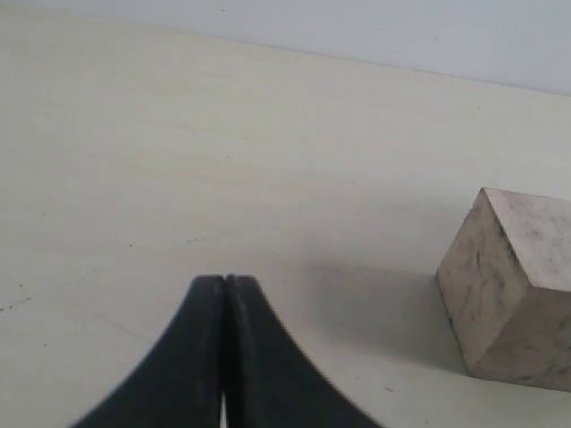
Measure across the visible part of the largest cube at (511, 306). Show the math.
Physical size ≈ 10.4 cm
Opposite edges: (511, 193), (511, 382)
Apparent size = 382 - 193 = 189 px
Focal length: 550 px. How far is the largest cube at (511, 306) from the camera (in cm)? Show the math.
Distance = focal length × physical size / apparent size = 550 × 10.4 / 189 = 30.3 cm
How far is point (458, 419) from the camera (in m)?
0.29
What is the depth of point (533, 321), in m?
0.28
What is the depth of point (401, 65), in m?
0.66
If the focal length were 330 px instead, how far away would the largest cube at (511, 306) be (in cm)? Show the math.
Distance = focal length × physical size / apparent size = 330 × 10.4 / 189 = 18.2 cm
